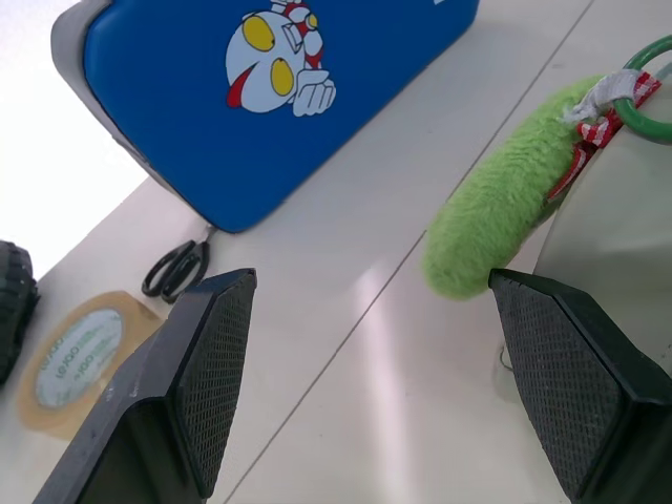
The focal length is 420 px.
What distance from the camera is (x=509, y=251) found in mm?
111

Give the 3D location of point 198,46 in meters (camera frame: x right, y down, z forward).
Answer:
(-0.091, -0.138, 0.272)

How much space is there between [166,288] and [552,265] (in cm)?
32.8

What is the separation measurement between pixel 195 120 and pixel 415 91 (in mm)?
217

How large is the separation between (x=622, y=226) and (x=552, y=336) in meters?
0.033

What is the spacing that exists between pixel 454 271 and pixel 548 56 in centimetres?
34.0

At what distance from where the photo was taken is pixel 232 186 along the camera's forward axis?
0.337 meters

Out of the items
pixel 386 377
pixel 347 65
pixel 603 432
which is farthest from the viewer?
pixel 347 65

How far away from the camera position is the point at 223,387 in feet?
0.246

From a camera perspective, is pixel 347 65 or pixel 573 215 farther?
pixel 347 65

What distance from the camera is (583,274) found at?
0.097 metres

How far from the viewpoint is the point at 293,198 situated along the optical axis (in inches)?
14.91

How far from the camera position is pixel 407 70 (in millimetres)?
401

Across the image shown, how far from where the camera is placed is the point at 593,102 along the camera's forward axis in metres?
0.105

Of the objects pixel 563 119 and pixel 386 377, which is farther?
pixel 386 377

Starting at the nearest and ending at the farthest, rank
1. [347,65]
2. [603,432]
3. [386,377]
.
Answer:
[603,432]
[386,377]
[347,65]

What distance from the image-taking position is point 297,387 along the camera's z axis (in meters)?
0.261

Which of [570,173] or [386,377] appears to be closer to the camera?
[570,173]

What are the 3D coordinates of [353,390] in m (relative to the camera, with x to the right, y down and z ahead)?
(0.010, 0.080, 0.245)

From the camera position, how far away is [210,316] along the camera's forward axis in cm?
7.2

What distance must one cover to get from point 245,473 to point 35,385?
0.166 m

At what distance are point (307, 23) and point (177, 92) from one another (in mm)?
113

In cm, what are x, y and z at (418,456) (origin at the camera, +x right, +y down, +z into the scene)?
(4.1, 10.2, 20.8)
